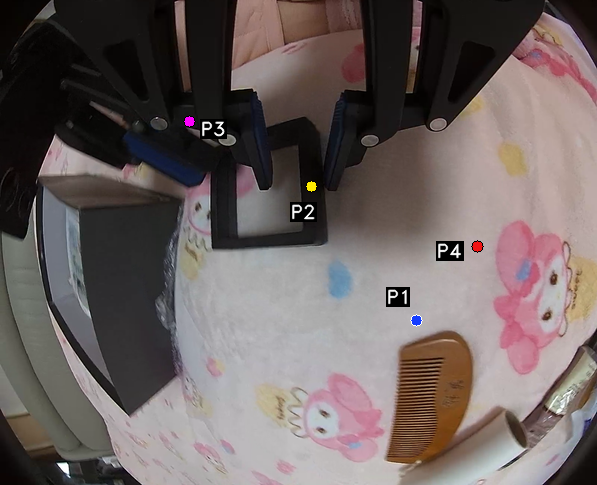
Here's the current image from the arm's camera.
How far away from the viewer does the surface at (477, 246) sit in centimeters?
The depth is 8.6 centimeters.
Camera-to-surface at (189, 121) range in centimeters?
Roughly 6.6 centimeters from the viewpoint.
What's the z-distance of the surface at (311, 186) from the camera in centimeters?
Approximately 10.7 centimeters.
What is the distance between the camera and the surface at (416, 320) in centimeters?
The surface at (416, 320) sits about 10.0 centimeters away.
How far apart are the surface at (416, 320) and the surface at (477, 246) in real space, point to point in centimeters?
I get 4.8 centimeters.
